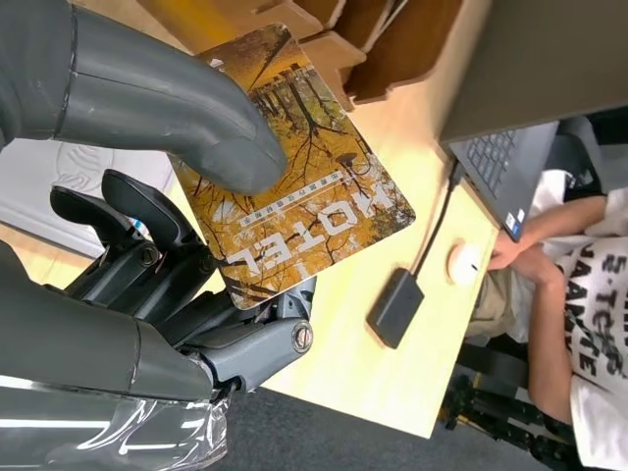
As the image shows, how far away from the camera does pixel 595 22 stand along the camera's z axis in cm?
37.3

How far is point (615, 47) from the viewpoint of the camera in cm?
34.8

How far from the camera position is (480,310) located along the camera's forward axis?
900mm

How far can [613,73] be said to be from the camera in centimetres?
34.0

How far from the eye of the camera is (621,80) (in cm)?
33.3

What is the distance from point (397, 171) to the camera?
0.44 metres

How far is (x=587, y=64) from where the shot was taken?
363mm

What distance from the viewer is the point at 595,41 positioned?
365mm
